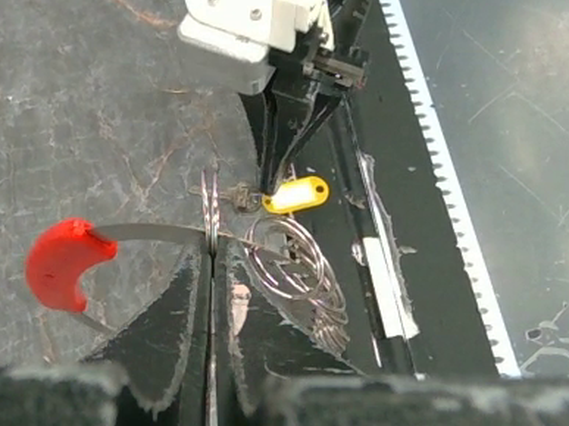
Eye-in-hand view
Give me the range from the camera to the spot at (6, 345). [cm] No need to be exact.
about 41 centimetres

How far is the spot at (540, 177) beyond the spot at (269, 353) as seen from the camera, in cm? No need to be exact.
about 40 centimetres

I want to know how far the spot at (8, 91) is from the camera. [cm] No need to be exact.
about 48 centimetres

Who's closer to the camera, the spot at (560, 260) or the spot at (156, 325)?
the spot at (156, 325)

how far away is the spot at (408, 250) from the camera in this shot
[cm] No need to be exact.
about 45 centimetres

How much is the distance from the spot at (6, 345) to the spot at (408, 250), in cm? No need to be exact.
about 28 centimetres

